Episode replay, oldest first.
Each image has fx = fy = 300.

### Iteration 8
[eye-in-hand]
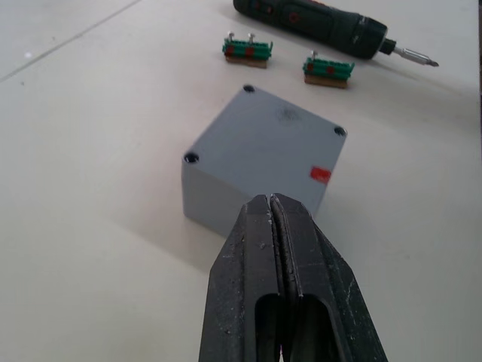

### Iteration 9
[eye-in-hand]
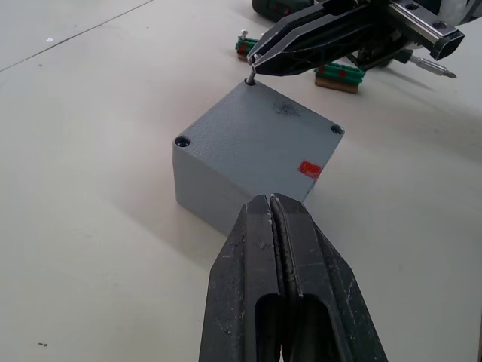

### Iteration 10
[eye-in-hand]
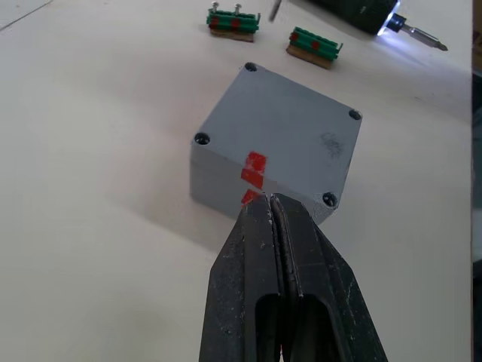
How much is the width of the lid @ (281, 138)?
0.08 m
